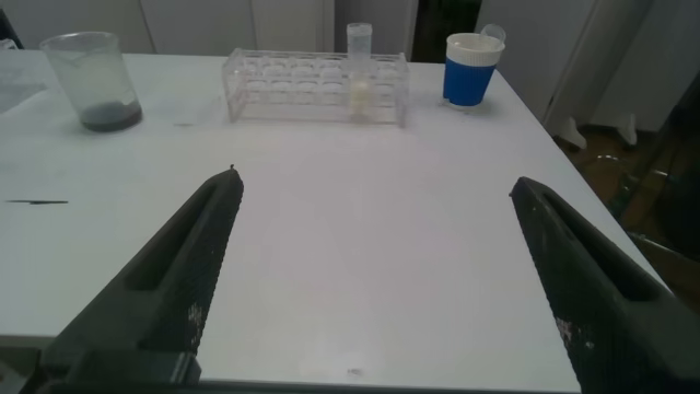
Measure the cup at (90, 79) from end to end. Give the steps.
Physical size ≈ 12.1 cm
Opposite edges: (75, 33), (108, 130)
Size in the image = √((108 − 75)² + (130 − 33)²) = 102 px
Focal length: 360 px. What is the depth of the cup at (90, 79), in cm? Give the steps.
Depth = focal length × physical size ÷ size in the image = 360 × 12.1 ÷ 102 = 42.7 cm
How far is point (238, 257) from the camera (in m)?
0.309
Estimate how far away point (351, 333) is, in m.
0.259
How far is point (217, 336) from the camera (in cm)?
25.5
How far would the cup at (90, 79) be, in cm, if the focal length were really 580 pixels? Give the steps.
Depth = focal length × physical size ÷ size in the image = 580 × 12.1 ÷ 102 = 68.8 cm
